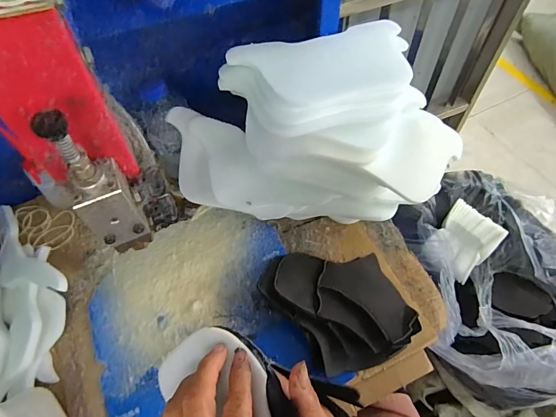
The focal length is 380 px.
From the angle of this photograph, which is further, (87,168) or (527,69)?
(527,69)

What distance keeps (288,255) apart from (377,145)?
0.202 metres

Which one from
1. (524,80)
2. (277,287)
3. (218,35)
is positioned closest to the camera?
(277,287)

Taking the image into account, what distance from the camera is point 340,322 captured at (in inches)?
19.23

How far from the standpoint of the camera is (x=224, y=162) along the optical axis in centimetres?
57.0

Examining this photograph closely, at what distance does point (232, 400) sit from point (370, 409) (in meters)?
0.356

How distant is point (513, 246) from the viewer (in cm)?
83.3

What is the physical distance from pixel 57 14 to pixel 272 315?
0.428 metres

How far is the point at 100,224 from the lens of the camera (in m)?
0.286

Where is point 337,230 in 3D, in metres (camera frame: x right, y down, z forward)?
(0.095, 0.035, 0.606)

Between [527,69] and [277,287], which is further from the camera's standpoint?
[527,69]

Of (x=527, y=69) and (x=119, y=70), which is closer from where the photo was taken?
(x=119, y=70)

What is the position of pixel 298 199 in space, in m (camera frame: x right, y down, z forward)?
(0.032, -0.014, 0.568)

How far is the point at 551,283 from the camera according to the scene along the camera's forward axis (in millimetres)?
751

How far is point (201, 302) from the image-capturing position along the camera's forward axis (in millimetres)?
538

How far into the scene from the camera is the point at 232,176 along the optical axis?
57.2 cm

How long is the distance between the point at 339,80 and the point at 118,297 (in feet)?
1.411

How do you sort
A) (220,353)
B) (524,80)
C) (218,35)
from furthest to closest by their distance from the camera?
(524,80), (218,35), (220,353)

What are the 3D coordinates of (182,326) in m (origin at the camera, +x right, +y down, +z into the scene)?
(-0.133, 0.164, 0.522)

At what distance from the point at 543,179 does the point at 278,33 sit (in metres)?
1.315

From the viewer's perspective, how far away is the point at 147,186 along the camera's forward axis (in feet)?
0.991

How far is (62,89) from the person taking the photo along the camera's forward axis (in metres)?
0.228

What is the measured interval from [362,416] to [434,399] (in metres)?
0.417
